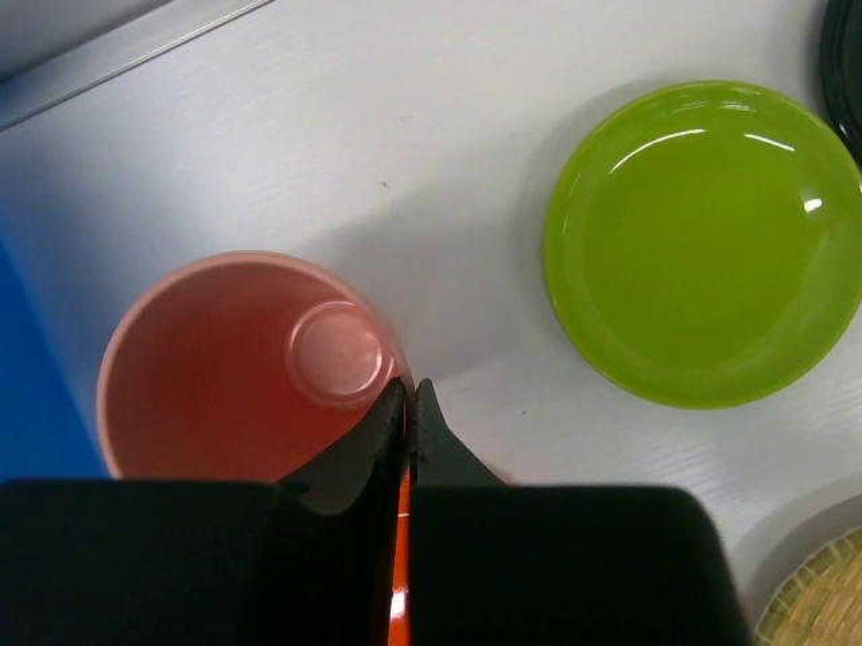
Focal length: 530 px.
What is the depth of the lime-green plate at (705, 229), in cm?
24.3
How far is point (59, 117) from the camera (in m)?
0.260
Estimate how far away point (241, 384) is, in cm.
18.5
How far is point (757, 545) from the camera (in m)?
0.268
